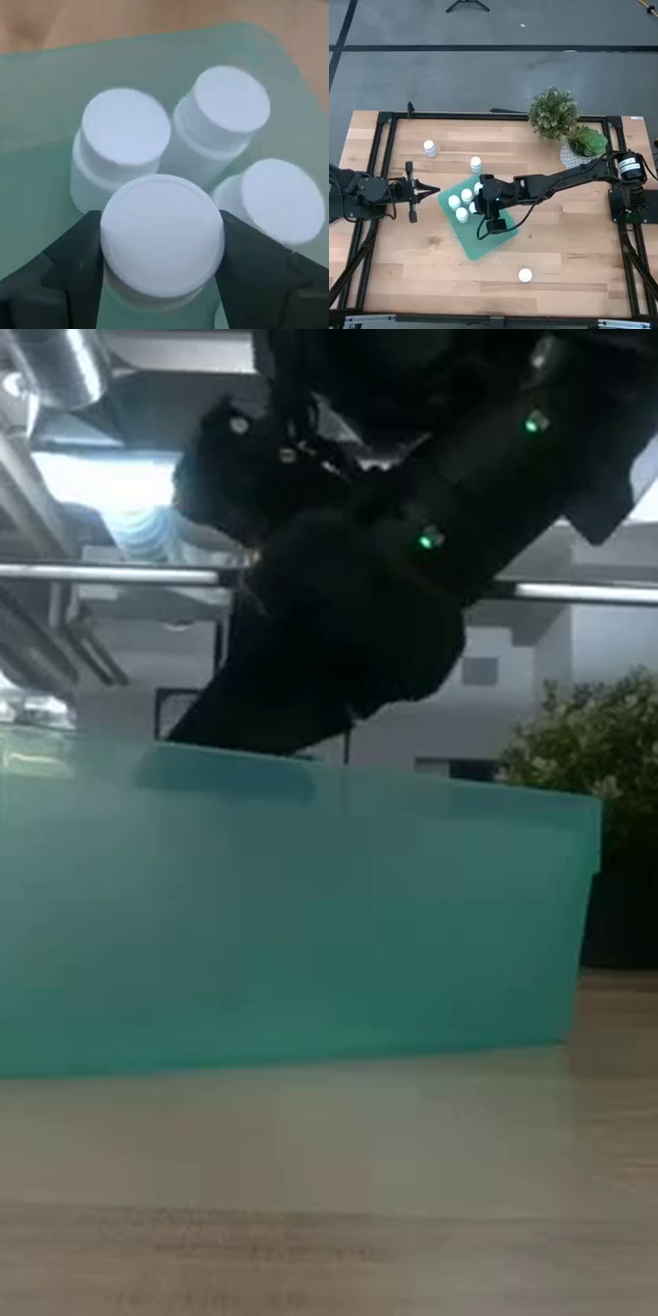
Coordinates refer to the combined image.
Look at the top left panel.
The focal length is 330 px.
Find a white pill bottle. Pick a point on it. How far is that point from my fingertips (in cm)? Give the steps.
Where the fingertips would meet: pixel (152, 238), depth ≈ 10.9 cm
White pill bottle: pixel (159, 236), depth ≈ 9.3 cm
Ahead = object depth - fingertip depth = 9.3 - 10.9 = -1.6 cm
Right of the fingertips ≈ 0.0 cm
Down from the fingertips ≈ -0.3 cm
Straight-line distance = √(ahead² + right² + down²) = √((-1.6)² + 0.0² + (-0.3)²) = 1.6 cm
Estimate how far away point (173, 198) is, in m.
0.10
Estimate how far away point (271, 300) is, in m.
0.07
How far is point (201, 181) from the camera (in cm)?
17.7
